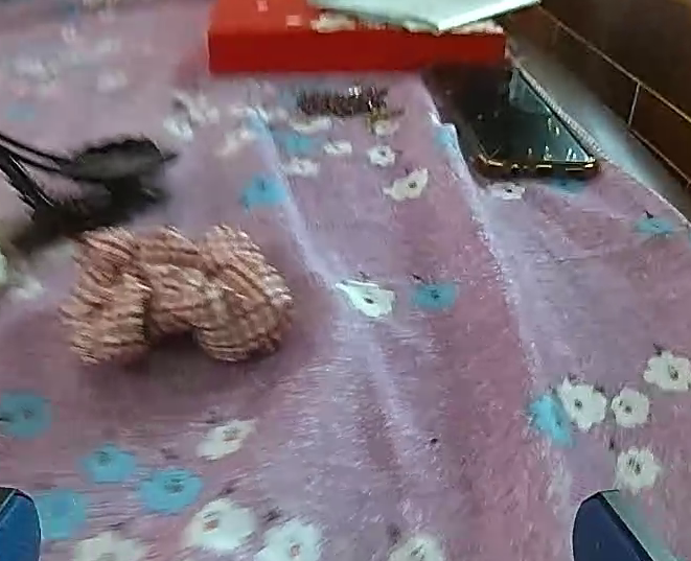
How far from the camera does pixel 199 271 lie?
0.241 m

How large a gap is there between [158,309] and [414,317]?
107 millimetres

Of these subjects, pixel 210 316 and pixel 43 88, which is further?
pixel 43 88

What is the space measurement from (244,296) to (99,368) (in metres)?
0.066

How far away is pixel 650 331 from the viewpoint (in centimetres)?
26.5

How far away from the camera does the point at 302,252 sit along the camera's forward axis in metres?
0.287

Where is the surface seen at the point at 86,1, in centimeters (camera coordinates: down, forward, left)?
(-31.5, 62.6, 28.4)

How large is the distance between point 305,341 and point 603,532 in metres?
0.165

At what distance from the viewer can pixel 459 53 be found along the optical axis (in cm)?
47.6

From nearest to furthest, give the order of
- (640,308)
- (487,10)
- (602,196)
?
1. (640,308)
2. (602,196)
3. (487,10)

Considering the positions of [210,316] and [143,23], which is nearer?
[210,316]

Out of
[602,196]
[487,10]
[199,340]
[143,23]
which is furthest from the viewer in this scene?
[143,23]

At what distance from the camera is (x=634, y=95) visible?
0.613 metres

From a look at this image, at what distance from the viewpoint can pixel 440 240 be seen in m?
0.303

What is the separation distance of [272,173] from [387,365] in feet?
0.464

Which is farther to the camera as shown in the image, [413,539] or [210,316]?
[210,316]

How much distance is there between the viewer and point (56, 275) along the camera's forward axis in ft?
0.925

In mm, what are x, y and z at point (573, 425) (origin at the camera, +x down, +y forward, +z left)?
(54, 229, -87)

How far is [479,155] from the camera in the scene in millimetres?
370

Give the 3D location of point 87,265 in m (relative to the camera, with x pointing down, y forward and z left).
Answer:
(-0.007, 0.251, 0.107)

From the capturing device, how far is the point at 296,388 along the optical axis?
229 millimetres

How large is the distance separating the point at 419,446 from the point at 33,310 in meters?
0.176

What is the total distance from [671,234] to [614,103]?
0.403 meters
